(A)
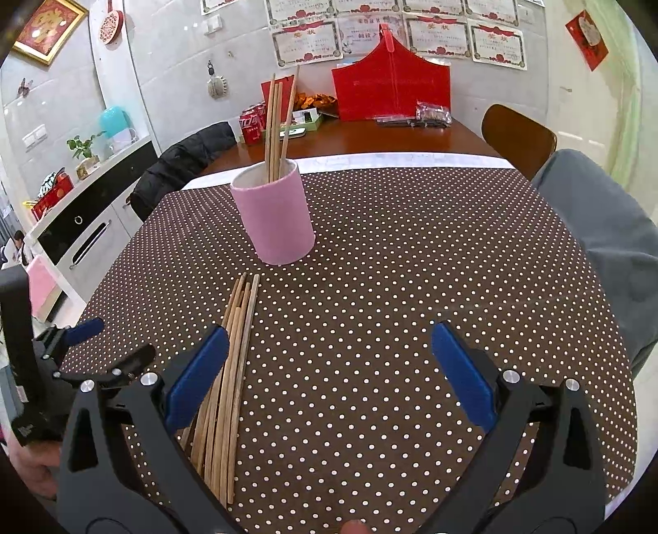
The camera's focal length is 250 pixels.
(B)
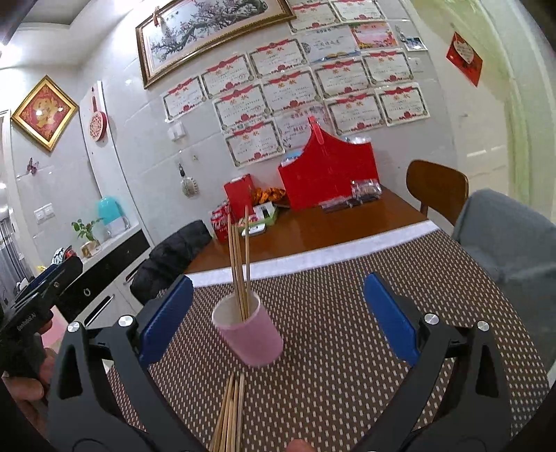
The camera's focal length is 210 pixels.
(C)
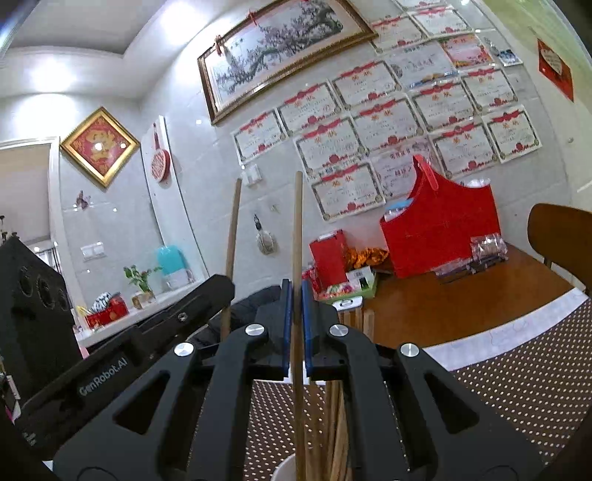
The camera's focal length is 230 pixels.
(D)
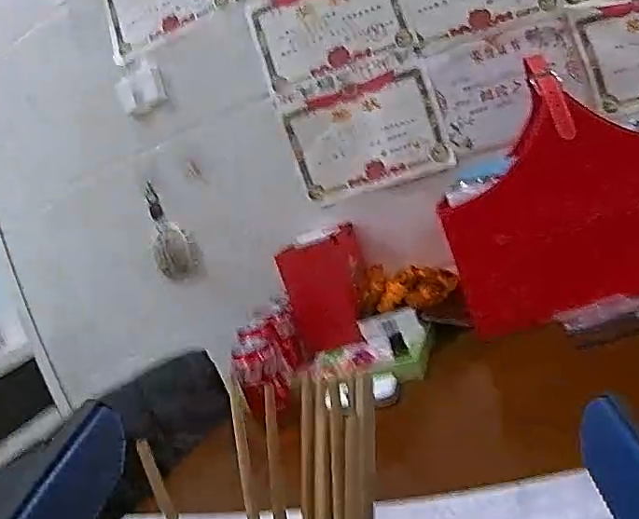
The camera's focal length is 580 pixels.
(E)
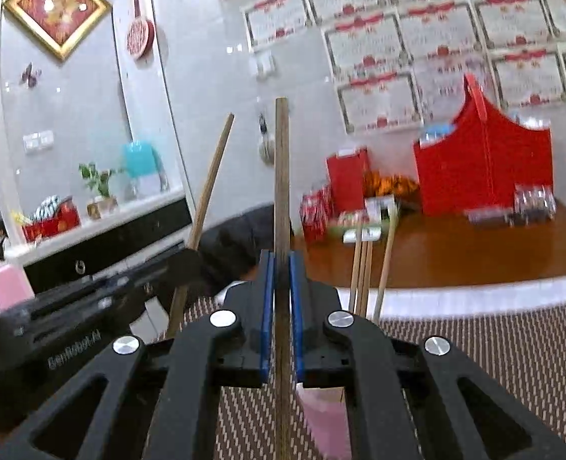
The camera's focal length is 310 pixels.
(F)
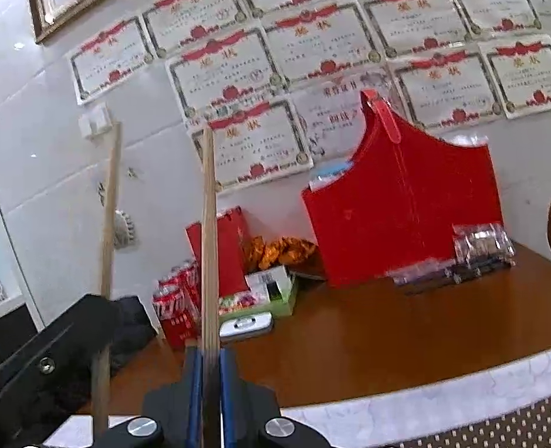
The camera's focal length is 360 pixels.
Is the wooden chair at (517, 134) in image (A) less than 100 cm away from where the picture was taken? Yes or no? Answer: yes
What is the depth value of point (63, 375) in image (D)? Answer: The scene depth at point (63, 375) in image (D) is 136.3 cm.
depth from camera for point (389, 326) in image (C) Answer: The estimated depth of point (389, 326) in image (C) from the camera is 46.6 cm.
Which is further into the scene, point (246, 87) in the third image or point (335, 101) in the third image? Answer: When point (246, 87) in the third image and point (335, 101) in the third image are compared by camera distance, the farther is point (246, 87) in the third image.
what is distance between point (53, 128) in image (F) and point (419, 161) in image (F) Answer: Point (53, 128) in image (F) and point (419, 161) in image (F) are 103.8 cm apart.
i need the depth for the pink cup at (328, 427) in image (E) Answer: The camera is separated from the pink cup at (328, 427) in image (E) by 23.5 cm.
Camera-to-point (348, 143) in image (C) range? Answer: The scene depth at point (348, 143) in image (C) is 87.2 cm.
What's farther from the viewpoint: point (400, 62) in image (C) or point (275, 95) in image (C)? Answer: Of point (400, 62) in image (C) and point (275, 95) in image (C), the one with the larger depth is point (275, 95) in image (C).
